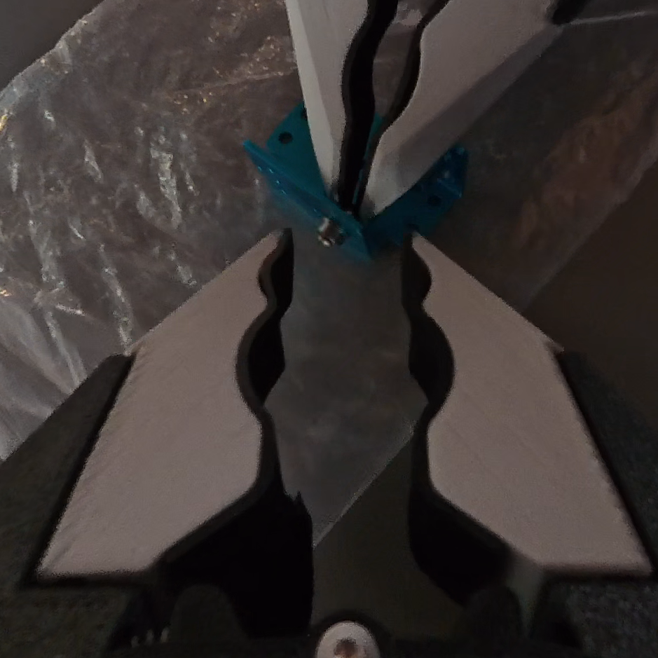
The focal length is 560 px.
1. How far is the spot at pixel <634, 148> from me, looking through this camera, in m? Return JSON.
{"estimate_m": 0.154}
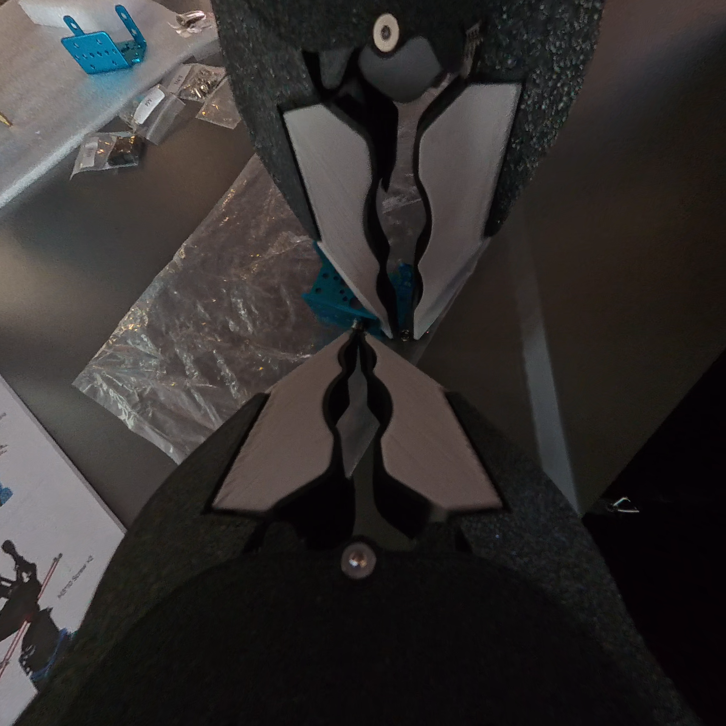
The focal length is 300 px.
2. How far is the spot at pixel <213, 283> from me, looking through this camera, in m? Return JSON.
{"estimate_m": 0.193}
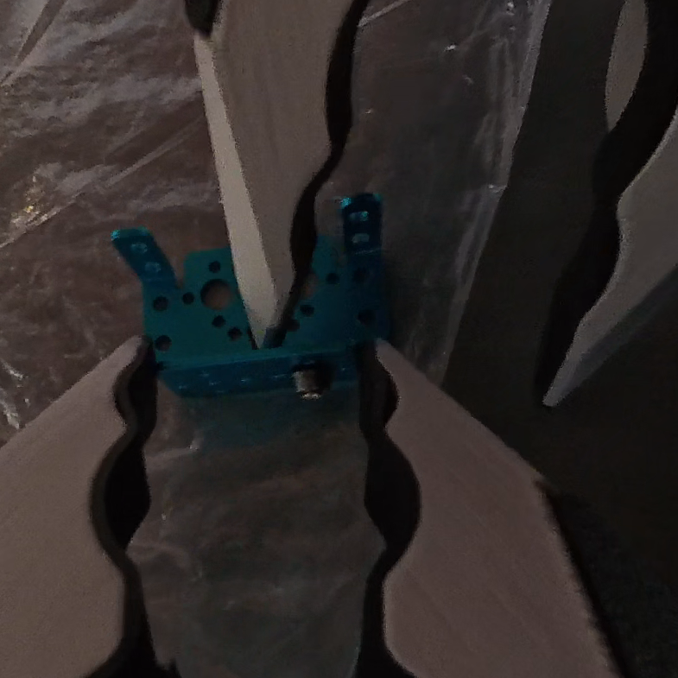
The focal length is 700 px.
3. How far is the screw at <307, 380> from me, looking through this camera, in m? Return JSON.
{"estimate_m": 0.146}
